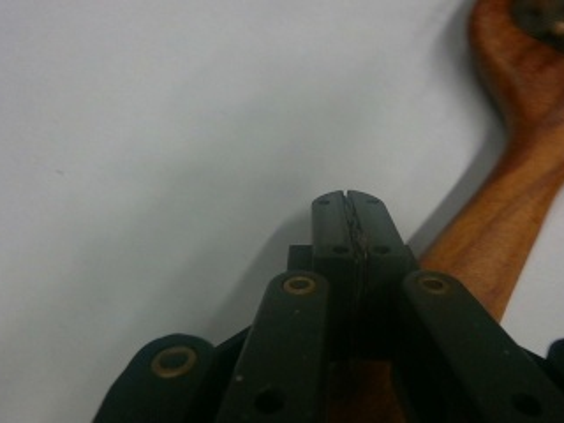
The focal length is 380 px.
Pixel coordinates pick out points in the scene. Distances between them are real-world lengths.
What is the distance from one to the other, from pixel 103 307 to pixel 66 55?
0.293ft

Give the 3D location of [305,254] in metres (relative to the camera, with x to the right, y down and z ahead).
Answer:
(0.005, 0.010, 0.086)

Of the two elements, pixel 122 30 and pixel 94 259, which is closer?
pixel 94 259

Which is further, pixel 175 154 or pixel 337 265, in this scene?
pixel 175 154

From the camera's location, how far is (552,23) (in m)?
0.10

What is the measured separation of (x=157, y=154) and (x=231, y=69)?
1.49 inches

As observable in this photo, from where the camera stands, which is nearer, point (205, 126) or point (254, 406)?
point (254, 406)

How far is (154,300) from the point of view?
114 millimetres

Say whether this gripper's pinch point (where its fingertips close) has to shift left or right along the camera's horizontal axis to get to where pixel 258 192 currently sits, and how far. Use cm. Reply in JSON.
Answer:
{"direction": "left", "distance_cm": 2.5}

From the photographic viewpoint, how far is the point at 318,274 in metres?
0.08

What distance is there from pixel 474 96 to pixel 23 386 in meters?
0.16

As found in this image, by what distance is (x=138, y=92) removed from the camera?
13.2cm

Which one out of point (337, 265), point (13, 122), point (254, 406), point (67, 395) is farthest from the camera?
point (13, 122)

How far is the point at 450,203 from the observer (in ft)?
0.37

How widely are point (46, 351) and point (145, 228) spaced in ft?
0.14

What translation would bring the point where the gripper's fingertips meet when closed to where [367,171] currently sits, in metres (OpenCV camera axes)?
(0.009, -0.014, 0.006)

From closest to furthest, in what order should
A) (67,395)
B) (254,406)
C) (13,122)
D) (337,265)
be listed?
(254,406), (337,265), (67,395), (13,122)

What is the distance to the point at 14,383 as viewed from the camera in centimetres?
11.2

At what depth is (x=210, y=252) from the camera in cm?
11.5

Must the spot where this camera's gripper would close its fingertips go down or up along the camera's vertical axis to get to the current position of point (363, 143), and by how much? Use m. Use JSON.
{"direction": "up", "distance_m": 0.023}

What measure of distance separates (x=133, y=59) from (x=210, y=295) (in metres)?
0.09

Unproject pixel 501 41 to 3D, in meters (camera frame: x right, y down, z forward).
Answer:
(0.059, -0.046, 0.098)

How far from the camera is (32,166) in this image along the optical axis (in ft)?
0.42

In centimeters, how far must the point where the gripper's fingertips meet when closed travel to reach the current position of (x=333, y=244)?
3.1

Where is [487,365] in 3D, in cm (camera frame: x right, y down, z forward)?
(2.8, 2.1, 5.1)

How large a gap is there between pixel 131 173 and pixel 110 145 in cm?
1.3

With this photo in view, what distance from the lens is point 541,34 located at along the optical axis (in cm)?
9.7
